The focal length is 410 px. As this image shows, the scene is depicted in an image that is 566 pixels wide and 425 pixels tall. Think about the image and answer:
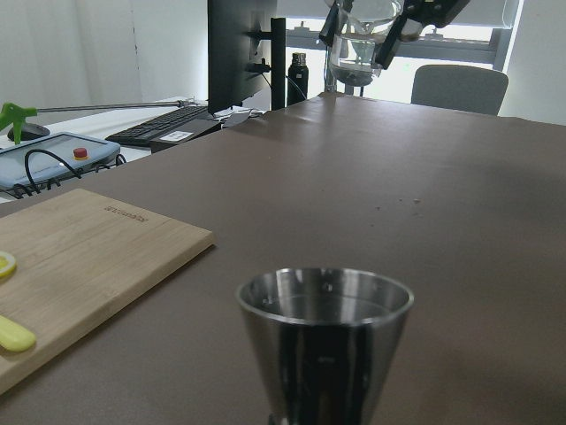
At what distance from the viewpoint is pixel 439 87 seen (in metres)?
2.117

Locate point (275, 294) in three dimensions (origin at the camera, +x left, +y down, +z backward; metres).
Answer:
(0.003, 0.025, -0.128)

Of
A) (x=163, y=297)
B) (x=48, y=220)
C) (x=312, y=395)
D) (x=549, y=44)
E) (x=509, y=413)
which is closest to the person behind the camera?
(x=312, y=395)

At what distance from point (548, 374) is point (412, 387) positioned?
0.118m

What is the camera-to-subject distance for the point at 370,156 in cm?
81.6

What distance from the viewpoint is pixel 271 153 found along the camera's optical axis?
810 mm

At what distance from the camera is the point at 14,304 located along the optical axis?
0.360 m

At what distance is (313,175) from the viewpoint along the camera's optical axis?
28.00 inches

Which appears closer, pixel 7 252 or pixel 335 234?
pixel 7 252

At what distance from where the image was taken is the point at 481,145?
91.3cm

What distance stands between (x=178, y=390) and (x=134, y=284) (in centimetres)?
12.5

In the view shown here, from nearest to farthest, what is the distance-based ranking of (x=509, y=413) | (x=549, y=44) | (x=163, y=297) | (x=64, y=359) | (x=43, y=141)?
1. (x=509, y=413)
2. (x=64, y=359)
3. (x=163, y=297)
4. (x=43, y=141)
5. (x=549, y=44)

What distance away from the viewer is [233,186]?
65.9 cm

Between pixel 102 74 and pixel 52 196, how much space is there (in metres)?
2.049

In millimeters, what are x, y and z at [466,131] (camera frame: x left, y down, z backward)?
(-453, -207, -1019)

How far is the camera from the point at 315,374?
10.9cm

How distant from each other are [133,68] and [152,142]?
1513 millimetres

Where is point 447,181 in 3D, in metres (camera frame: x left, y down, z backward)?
(-0.281, -0.057, -0.708)

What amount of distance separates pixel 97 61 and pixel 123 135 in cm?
149.3

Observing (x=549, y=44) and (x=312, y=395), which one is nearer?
(x=312, y=395)

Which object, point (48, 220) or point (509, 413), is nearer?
point (509, 413)

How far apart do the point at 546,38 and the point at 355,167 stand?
1845 mm

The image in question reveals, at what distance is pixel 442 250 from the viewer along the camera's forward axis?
1.653 feet
